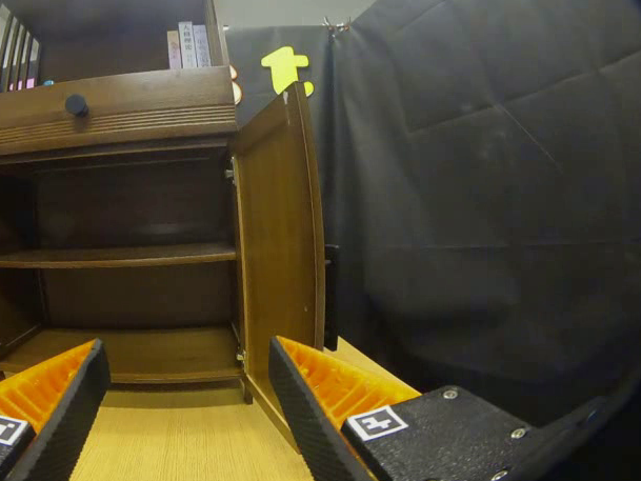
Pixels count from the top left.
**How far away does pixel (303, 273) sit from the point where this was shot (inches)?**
The camera is 13.8 inches from pixel (303, 273).

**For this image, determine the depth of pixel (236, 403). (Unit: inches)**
25.4 inches or so.

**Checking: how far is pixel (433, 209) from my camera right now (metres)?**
Maybe 0.924 metres.

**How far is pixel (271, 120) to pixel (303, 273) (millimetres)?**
Somewhere around 202 millimetres.

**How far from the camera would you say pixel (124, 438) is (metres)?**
Pixel (124, 438) sits about 0.446 metres away.

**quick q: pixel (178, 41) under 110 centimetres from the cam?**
yes

